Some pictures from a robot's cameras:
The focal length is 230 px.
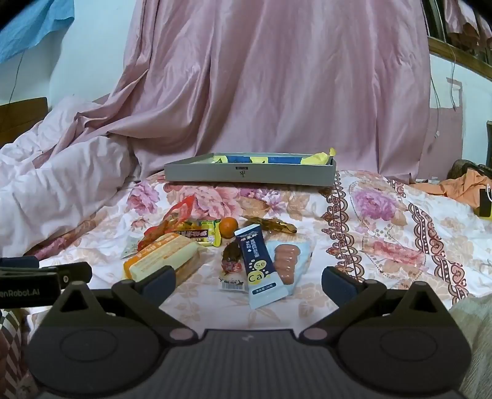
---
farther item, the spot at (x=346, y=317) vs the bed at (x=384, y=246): The bed at (x=384, y=246)
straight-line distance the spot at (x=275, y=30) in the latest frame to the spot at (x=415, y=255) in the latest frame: 743 mm
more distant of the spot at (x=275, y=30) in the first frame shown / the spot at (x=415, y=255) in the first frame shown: The spot at (x=275, y=30) in the first frame shown
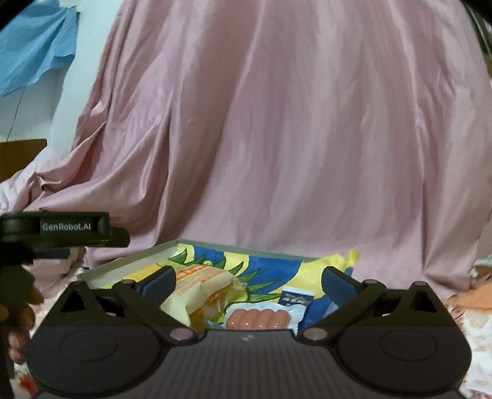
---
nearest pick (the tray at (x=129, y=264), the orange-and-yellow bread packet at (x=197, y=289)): The orange-and-yellow bread packet
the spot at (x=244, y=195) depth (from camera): 492 mm
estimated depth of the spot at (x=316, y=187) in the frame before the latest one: 404 mm
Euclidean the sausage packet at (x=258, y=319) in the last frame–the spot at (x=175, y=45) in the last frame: 621 mm
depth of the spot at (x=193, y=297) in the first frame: 264 mm
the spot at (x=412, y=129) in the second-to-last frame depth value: 563 mm
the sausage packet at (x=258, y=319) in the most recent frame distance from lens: 201 mm
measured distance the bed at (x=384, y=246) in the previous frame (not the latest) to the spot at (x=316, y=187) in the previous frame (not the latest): 163 mm
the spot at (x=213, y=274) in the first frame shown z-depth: 304 mm
